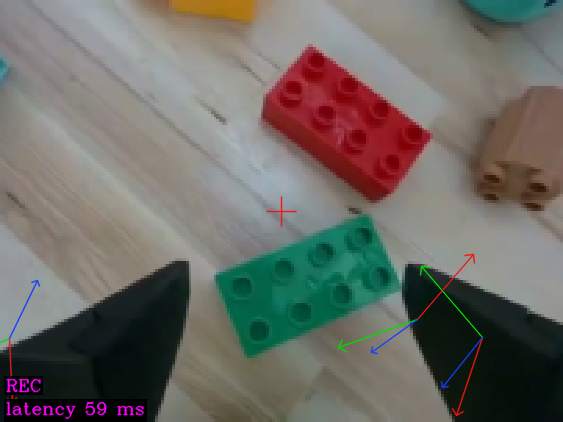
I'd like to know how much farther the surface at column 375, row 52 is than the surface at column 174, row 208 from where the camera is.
2.9 cm.

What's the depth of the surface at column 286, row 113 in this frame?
15.4 cm.

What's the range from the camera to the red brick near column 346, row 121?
15.7 cm.

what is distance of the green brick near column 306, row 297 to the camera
13.7 cm.

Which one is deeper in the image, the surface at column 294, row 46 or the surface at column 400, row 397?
The surface at column 294, row 46.

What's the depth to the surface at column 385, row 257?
14.3 cm.

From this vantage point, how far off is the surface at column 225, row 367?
14.9 cm.

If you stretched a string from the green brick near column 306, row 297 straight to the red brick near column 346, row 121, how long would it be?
7.2 cm.

